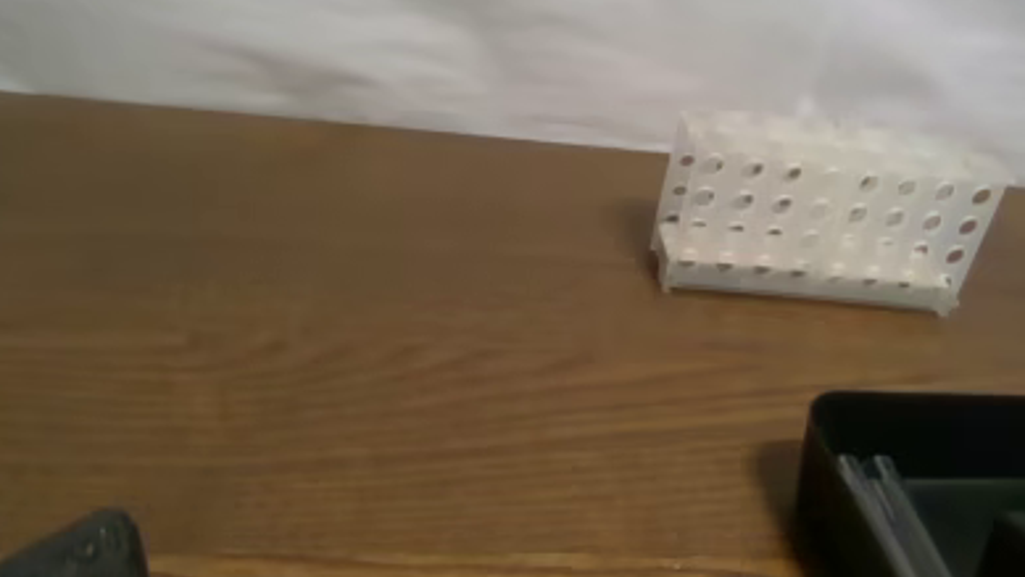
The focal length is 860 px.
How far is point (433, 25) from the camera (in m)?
0.604
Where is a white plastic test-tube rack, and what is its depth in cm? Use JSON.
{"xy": [815, 209], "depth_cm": 48.7}
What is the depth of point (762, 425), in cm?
40.3
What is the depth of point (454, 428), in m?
0.371
